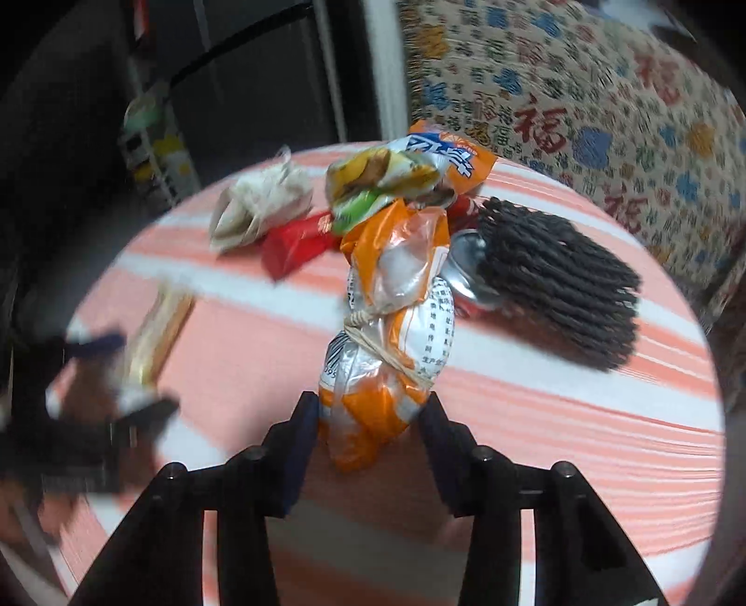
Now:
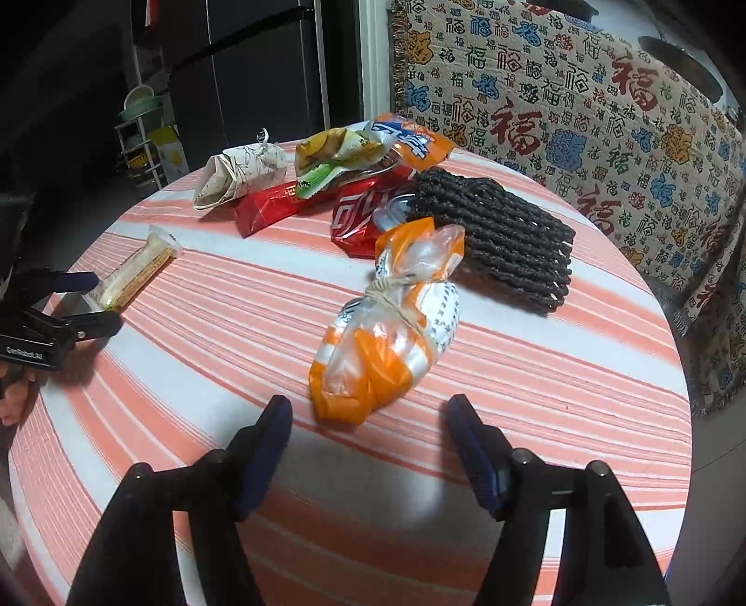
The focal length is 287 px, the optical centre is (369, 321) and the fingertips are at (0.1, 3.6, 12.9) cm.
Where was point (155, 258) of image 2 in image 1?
[175, 311]
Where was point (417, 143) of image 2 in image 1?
[461, 159]
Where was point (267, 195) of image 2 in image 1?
[297, 231]
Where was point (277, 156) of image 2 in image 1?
[301, 177]
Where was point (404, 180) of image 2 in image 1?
[462, 213]
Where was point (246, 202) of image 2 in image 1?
[273, 238]
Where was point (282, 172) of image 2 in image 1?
[309, 196]
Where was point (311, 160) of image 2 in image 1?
[349, 187]
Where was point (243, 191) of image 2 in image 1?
[267, 226]
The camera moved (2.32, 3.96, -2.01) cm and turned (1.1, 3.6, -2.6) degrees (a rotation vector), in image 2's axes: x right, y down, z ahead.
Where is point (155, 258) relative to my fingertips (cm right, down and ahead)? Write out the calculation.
Same point in image 1: (175, 311)
Lens distortion: too large to triangulate
Depth ≈ 18.0 cm
Right of the camera ≈ -17.2 cm
Down from the camera ≈ -5.0 cm
From the fingertips = (right, down, depth) - fingertips = (-17.2, -5.0, 18.0) - (0.1, 3.6, 12.9) = (-17.3, -8.6, 5.1) cm
Between the fingers? no
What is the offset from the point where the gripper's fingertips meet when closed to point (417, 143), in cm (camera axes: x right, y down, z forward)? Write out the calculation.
Same point in image 1: (461, 159)
Lens distortion: too large to triangulate
Depth ≈ 23.3 cm
Right of the camera ≈ 4.6 cm
Down from the camera ≈ -16.9 cm
From the fingertips = (right, down, depth) - fingertips = (4.6, -16.9, 23.3) - (0.1, 3.6, 12.9) = (4.5, -20.5, 10.4) cm
Between the fingers? no
